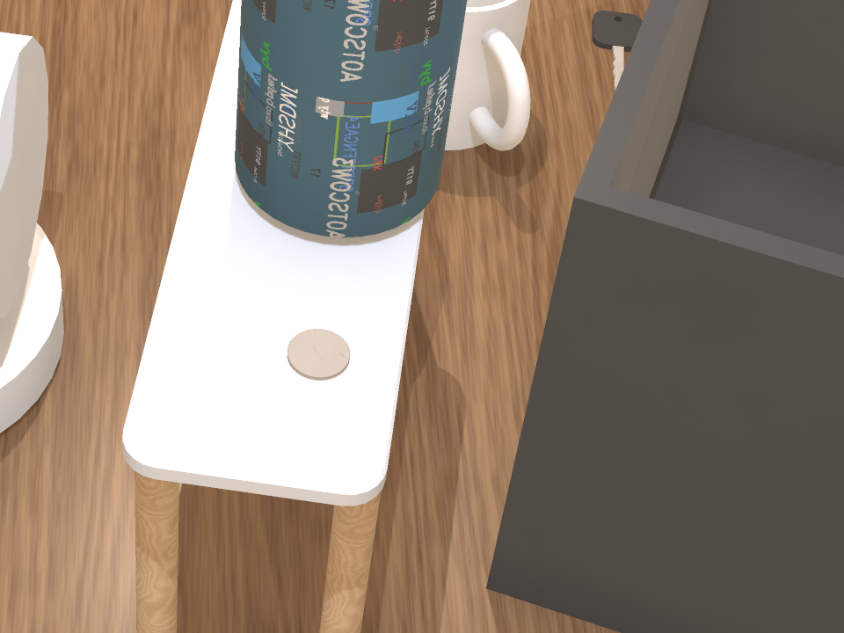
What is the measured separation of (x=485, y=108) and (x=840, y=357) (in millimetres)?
331

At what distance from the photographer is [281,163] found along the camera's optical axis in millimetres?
671

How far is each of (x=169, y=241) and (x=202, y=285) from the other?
0.222 metres

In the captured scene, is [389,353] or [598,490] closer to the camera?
[389,353]

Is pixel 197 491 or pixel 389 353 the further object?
pixel 197 491

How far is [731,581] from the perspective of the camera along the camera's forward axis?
2.428ft

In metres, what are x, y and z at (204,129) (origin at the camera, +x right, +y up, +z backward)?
(-0.078, 0.067, -0.726)

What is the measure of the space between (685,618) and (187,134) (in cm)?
33.7

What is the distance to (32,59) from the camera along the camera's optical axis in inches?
29.93

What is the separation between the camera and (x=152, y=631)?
73.4 centimetres

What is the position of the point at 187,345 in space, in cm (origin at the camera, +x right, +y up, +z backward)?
(-7.6, -0.9, -66.0)

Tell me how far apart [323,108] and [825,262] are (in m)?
0.165

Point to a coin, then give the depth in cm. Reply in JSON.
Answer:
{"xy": [318, 354], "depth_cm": 66.0}

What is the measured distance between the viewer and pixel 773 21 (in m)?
0.918

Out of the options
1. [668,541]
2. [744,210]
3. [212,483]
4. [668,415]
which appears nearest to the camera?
[212,483]

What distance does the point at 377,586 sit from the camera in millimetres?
788

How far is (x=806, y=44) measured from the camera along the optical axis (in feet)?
3.024

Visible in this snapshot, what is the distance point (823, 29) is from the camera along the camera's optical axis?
91.3 cm
